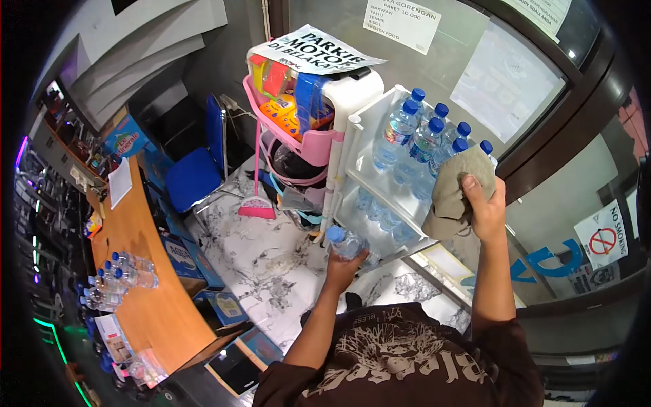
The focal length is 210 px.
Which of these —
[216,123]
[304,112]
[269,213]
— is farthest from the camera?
[269,213]

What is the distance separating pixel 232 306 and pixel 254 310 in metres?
0.230

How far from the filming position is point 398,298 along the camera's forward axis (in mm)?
1445

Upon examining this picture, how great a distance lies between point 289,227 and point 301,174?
0.810 meters

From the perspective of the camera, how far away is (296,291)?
4.585 ft

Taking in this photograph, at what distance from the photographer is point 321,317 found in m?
0.402

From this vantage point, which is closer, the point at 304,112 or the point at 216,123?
the point at 304,112

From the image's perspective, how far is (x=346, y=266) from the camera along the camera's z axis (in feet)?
1.438

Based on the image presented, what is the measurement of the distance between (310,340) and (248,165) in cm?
173.1

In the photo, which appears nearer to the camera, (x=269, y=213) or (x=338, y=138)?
(x=338, y=138)

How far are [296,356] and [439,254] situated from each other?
1086 mm

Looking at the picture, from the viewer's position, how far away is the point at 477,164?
20.6cm

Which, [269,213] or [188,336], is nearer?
[188,336]

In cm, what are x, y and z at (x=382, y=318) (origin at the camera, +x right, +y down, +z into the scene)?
(11.6, 28.0, 45.4)

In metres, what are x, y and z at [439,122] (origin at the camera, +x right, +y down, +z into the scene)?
(0.215, -0.170, 0.368)

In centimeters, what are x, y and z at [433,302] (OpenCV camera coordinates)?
(81.4, 80.4, 145.9)

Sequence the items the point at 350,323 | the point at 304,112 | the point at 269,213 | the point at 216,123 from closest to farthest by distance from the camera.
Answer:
the point at 304,112 < the point at 350,323 < the point at 216,123 < the point at 269,213

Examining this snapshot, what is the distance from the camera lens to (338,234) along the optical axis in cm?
39.9

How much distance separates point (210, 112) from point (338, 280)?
116.6cm

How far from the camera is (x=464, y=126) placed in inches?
14.74

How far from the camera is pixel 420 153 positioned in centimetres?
42.5

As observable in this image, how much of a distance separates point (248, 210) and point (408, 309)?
1.369 m

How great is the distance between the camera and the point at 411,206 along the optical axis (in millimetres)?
536
